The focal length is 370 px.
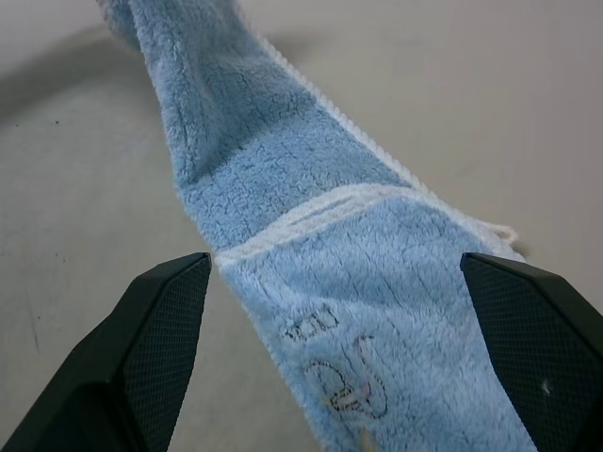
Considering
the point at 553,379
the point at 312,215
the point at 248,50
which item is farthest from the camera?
the point at 248,50

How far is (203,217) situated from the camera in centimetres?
19.8

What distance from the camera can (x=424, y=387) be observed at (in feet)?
0.420

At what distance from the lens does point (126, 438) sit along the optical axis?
5.9 cm

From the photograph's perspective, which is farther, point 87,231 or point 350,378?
point 87,231

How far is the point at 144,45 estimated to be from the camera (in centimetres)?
19.8

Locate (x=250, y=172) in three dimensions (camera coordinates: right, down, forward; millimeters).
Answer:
(-26, -30, 210)

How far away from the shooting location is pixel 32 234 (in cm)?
21.2

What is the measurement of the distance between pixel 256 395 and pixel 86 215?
5.85 inches

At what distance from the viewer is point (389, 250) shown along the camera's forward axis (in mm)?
161

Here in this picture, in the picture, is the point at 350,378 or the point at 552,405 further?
the point at 350,378

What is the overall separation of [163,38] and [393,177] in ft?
0.477

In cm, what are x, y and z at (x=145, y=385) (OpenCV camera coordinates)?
(-2.6, 2.7, 6.2)

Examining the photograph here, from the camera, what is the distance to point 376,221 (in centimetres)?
17.1

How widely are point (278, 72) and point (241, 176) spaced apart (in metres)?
0.086

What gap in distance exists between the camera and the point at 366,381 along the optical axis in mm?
131

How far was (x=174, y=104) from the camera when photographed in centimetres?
20.4

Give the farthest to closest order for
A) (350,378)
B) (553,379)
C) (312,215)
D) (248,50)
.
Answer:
(248,50), (312,215), (350,378), (553,379)

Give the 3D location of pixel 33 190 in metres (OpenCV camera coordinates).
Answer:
(-0.170, -0.022, 0.235)

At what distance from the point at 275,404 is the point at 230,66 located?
0.201 metres

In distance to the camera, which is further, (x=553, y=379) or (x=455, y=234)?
(x=455, y=234)

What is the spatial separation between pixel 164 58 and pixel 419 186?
15.5 cm

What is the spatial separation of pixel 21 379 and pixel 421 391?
0.563 ft
